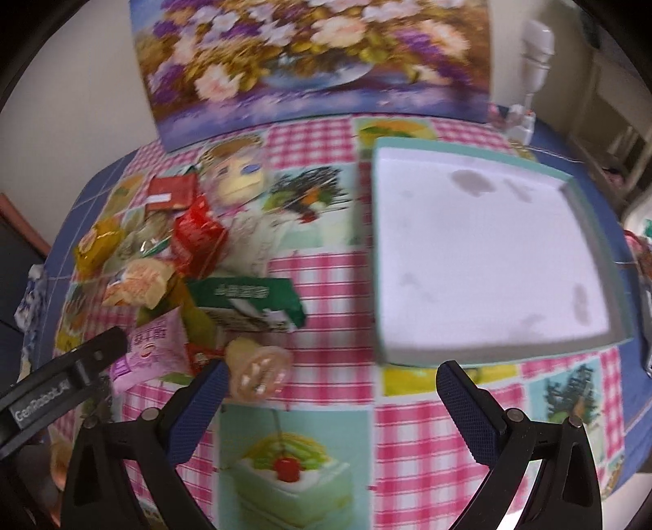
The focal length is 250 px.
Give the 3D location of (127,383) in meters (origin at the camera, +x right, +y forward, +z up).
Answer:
(-0.177, 0.153, -0.084)

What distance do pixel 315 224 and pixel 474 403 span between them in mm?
197

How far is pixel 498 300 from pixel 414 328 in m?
0.079

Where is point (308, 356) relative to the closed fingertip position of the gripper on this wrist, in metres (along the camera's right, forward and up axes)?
(-0.017, 0.046, -0.014)

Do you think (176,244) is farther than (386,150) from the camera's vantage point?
No

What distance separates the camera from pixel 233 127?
332 mm

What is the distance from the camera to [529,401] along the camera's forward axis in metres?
0.134

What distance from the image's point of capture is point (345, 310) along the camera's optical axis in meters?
0.188

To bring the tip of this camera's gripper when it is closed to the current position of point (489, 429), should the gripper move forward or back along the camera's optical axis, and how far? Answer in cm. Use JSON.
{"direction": "back", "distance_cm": 7.2}

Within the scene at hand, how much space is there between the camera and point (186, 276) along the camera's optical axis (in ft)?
0.634

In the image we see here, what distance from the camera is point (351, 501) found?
123mm

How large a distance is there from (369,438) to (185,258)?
201 millimetres

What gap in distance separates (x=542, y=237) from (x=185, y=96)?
547mm

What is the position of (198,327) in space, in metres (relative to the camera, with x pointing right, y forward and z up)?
(-0.115, 0.195, -0.035)

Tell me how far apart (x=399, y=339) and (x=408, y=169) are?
184 mm

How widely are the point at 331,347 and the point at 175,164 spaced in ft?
1.280

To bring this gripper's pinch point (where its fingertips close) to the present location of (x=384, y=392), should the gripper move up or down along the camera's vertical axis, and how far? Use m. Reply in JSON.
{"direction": "down", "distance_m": 0.036}

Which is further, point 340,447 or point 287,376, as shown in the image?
point 287,376

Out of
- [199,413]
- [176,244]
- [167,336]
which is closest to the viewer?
[199,413]

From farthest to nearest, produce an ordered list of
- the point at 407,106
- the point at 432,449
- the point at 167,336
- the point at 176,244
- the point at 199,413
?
the point at 407,106 → the point at 176,244 → the point at 167,336 → the point at 432,449 → the point at 199,413

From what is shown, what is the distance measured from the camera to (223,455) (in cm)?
14.6

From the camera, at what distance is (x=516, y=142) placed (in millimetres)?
269

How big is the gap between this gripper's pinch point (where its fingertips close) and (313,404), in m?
0.056

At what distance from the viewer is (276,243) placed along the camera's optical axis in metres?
0.208

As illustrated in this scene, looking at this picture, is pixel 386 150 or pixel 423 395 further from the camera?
pixel 386 150

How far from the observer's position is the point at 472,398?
0.071 meters

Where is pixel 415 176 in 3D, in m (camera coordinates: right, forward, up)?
(0.091, 0.237, 0.118)
